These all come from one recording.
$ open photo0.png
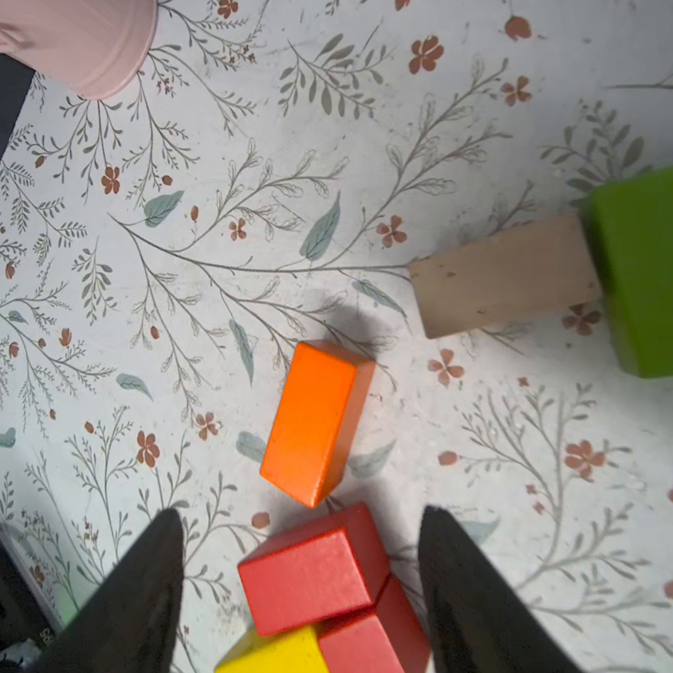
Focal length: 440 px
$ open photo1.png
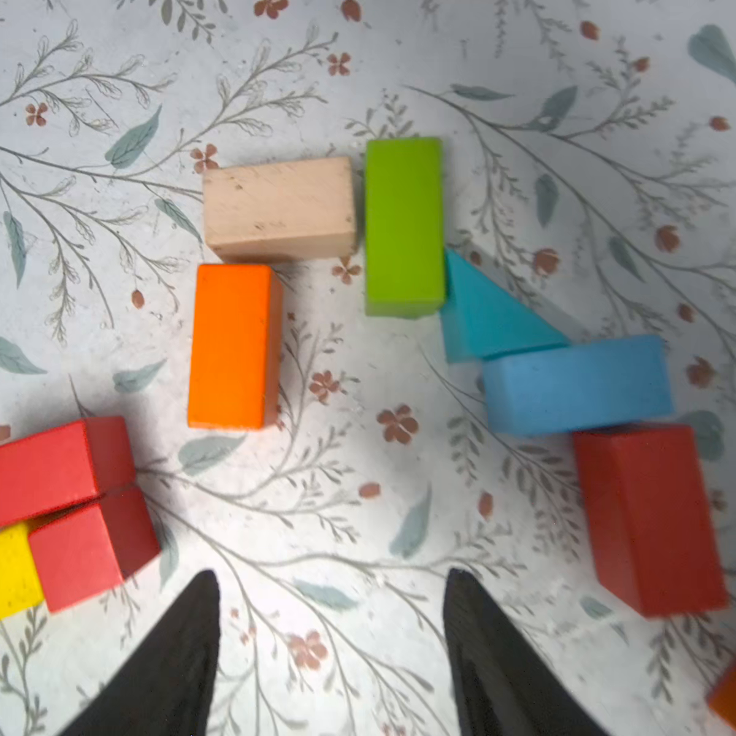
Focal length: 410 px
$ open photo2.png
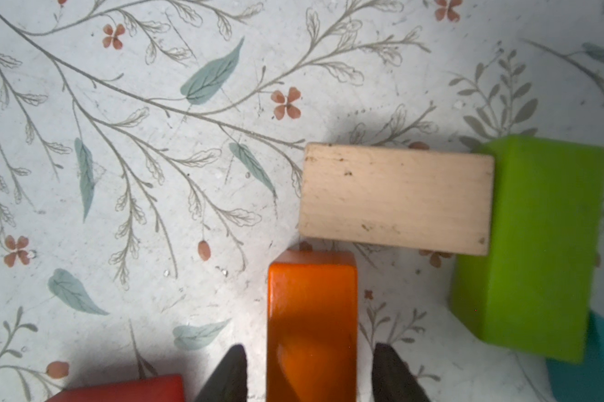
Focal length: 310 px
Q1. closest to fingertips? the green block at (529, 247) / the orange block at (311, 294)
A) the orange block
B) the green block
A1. A

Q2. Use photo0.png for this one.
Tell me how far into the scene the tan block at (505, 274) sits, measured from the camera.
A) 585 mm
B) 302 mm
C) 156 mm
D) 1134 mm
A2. C

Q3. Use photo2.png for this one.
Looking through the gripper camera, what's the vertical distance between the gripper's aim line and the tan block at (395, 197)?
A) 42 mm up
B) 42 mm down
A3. A

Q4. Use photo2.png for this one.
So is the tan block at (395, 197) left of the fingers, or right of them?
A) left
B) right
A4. B

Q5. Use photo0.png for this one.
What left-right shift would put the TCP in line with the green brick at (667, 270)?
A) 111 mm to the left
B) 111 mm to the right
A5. B

